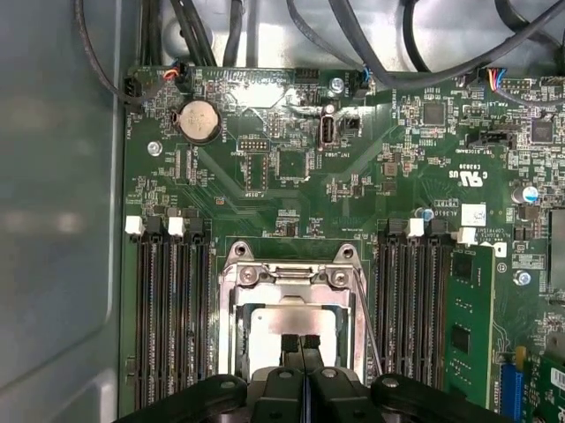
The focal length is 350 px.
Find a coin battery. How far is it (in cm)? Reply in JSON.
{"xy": [198, 119], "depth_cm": 17.7}
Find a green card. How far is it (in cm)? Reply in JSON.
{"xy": [463, 327], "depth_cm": 16.3}
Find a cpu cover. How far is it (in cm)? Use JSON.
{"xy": [291, 279], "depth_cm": 17.7}
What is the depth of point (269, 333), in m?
0.174
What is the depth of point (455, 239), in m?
0.170
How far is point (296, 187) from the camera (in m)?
0.183
